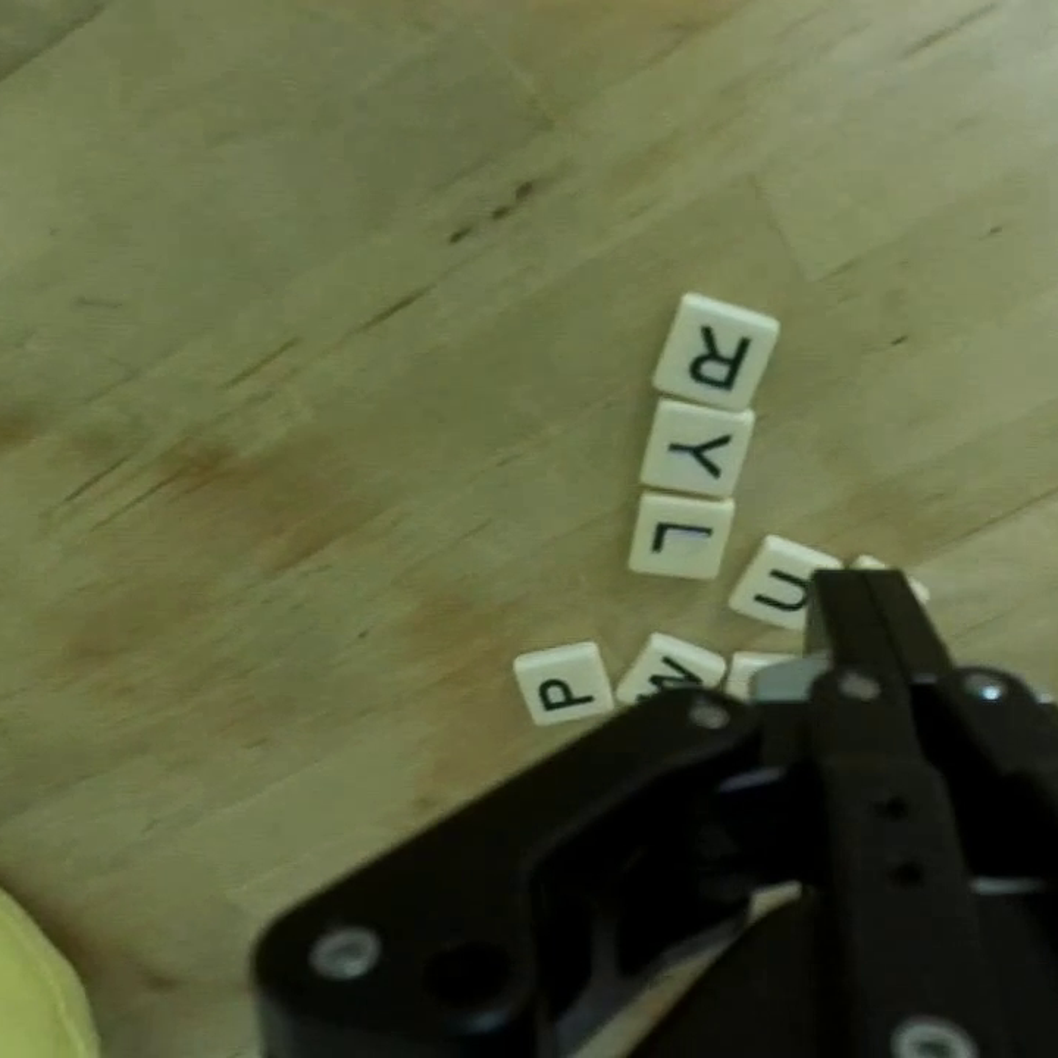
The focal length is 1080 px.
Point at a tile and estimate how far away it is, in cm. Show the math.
Location: (717, 347)
Endpoints: (667, 337), (764, 371)
Size in pixels = sqrt((764 - 667)^2 + (371 - 337)^2) = 103 px
Real size: about 1.9 cm
Distance = focal length * real size / size in pixels = 1080 * 1.9 / 103 = 19.9 cm
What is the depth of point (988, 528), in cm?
22.8
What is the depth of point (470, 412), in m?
0.203
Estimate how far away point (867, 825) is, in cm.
9.5
